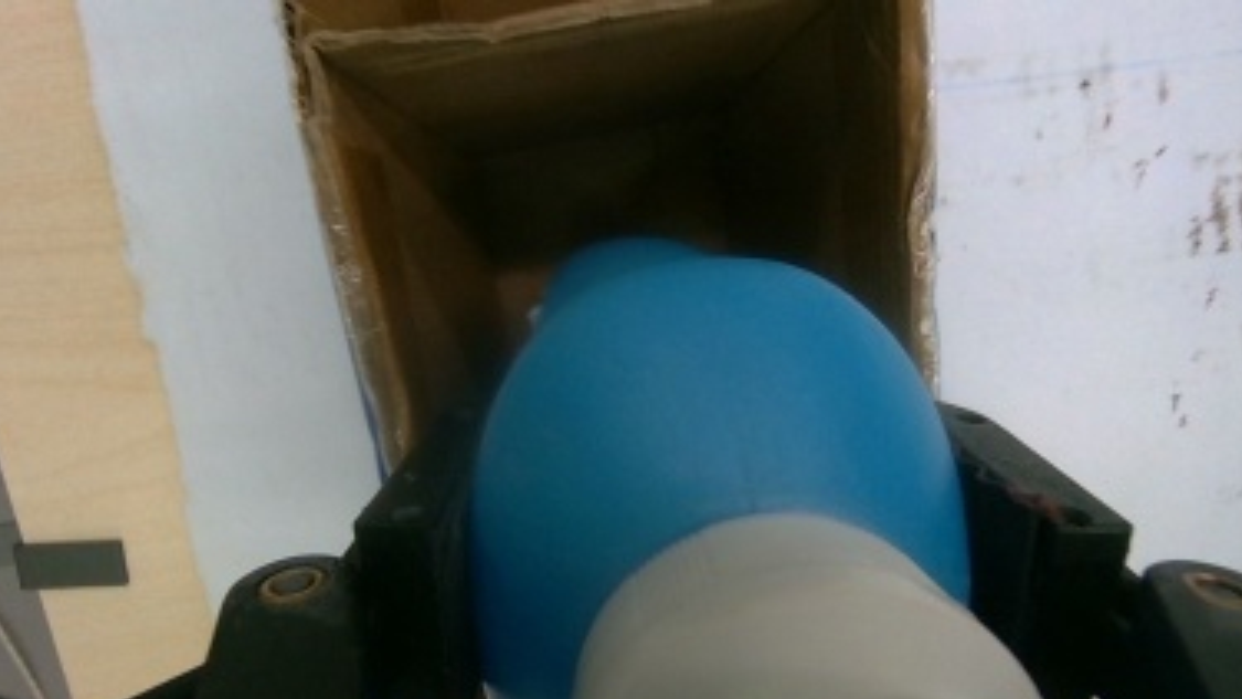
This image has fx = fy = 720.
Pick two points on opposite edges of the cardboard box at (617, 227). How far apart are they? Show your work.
Actual size ≈ 10.1 cm
Opposite edges: (329, 232), (925, 223)
Apparent size = √((925 - 329)² + (232 - 223)²) = 596 px
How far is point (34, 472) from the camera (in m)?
0.308
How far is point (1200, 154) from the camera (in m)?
0.284
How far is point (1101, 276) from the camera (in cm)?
29.2
